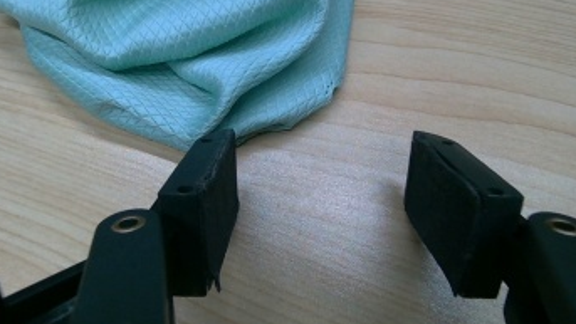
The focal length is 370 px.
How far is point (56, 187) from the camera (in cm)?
11.0
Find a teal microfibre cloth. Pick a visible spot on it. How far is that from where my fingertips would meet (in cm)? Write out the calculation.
Where the fingertips would meet: pixel (322, 168), depth ≈ 11.2 cm
Teal microfibre cloth: pixel (185, 36), depth ≈ 11.3 cm
Ahead = object depth - fingertip depth = 11.3 - 11.2 = 0.1 cm
Right of the fingertips ≈ -4.2 cm
Down from the fingertips ≈ -4.1 cm
Straight-line distance = √(ahead² + right² + down²) = √(0.1² + (-4.2)² + (-4.1)²) = 5.9 cm
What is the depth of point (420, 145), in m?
0.086
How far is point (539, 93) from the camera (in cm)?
12.9
